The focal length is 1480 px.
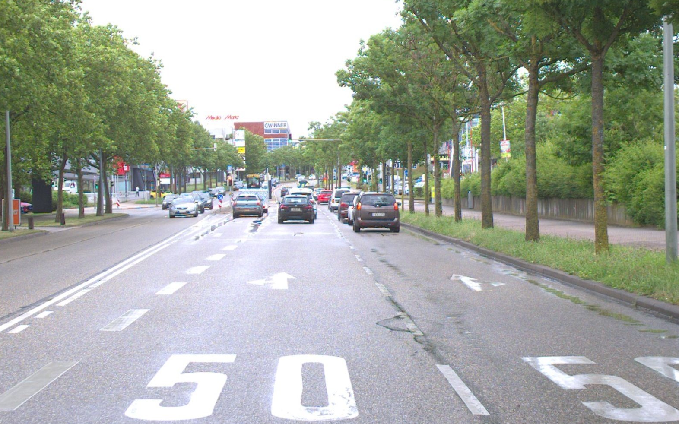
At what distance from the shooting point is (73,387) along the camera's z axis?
11372mm

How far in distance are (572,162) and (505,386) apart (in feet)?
172

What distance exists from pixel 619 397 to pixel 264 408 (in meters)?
2.70

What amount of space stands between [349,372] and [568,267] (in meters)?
15.4

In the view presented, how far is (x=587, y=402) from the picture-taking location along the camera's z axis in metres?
10.9

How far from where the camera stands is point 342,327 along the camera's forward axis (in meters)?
16.6

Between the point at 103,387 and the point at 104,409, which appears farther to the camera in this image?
the point at 103,387

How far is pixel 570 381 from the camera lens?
39.3 feet

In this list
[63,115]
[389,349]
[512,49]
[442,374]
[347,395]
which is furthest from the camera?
[63,115]

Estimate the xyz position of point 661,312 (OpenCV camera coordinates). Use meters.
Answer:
(4.17, 1.29, 19.19)

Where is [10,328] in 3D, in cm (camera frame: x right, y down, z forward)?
(-361, 127, 1621)

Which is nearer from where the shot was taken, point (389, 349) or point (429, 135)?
point (389, 349)

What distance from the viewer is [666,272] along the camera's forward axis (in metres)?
21.5

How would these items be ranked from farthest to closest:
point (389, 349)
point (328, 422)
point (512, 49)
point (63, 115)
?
1. point (63, 115)
2. point (512, 49)
3. point (389, 349)
4. point (328, 422)

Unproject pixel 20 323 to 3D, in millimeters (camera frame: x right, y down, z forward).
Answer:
(-3649, 1262, 16891)

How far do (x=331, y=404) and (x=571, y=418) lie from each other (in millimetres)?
1744

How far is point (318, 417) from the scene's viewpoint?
9.79 meters

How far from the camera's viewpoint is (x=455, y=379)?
12093 mm

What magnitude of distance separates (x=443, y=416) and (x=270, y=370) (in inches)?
105

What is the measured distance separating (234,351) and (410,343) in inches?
74.0

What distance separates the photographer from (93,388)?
11353 mm

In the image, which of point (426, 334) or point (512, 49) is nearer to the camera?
point (426, 334)

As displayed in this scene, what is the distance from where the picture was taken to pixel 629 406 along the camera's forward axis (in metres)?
10.7
